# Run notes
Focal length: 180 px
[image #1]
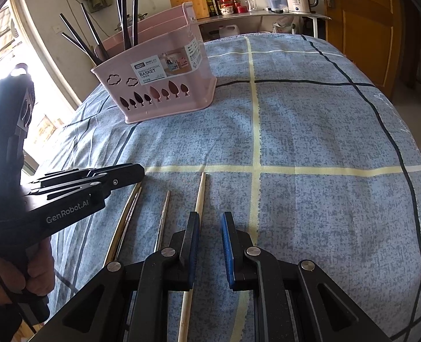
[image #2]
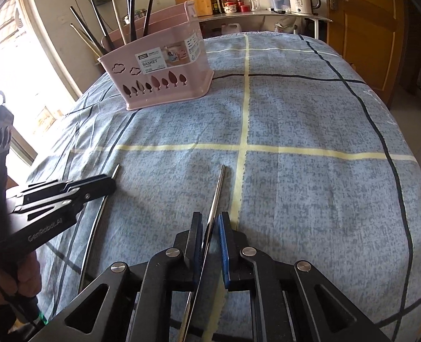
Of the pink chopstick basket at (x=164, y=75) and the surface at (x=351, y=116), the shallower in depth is the surface at (x=351, y=116).
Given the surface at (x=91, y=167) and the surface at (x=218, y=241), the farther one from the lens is the surface at (x=91, y=167).
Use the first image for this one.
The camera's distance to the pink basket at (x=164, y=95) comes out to 0.216 m.
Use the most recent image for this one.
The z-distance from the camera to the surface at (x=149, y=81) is 0.225 m.
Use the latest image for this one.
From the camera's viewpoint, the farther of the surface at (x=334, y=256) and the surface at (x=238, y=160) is the surface at (x=238, y=160).
